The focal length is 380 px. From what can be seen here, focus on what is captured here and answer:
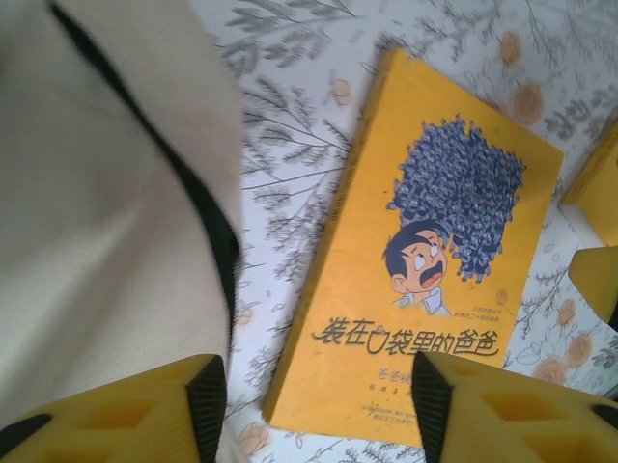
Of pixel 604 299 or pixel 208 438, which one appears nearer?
pixel 208 438

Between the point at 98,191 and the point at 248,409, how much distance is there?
0.133 m

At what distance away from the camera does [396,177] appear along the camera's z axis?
205 mm

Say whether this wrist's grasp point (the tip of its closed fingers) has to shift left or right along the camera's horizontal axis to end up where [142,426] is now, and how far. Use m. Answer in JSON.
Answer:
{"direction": "left", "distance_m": 0.029}

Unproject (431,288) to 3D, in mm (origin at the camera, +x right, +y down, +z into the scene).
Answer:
(70, 33, 221)

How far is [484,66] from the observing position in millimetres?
238

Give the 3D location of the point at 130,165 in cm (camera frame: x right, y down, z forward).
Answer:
(-7.5, -2.8, 15.4)

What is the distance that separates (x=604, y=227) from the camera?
0.909ft

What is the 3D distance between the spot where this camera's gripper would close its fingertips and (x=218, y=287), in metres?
0.073

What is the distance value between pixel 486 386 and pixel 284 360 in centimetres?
14.2

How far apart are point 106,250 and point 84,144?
0.043 m

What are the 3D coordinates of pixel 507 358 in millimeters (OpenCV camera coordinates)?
(142, 92, 272)

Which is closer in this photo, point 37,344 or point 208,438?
point 208,438

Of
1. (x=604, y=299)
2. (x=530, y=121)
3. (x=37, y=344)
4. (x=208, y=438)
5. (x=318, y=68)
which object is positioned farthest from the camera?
(x=530, y=121)

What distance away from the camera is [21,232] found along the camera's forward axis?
0.138m

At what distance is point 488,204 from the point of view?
0.231 m

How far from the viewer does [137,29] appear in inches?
5.98

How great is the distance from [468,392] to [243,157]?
15.0 centimetres

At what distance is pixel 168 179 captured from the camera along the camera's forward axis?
6.24 inches

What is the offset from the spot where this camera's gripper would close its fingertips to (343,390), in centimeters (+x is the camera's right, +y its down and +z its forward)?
(1.5, 5.3, 11.2)

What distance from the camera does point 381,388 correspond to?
0.704 ft

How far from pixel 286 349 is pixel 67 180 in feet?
0.422

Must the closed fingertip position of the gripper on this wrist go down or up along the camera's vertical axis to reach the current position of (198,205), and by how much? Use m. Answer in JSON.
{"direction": "up", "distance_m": 0.045}

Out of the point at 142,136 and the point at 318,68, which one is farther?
the point at 318,68

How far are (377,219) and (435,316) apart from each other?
7.2cm

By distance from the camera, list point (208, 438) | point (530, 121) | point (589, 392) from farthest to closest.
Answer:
point (589, 392)
point (530, 121)
point (208, 438)

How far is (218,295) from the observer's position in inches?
5.98
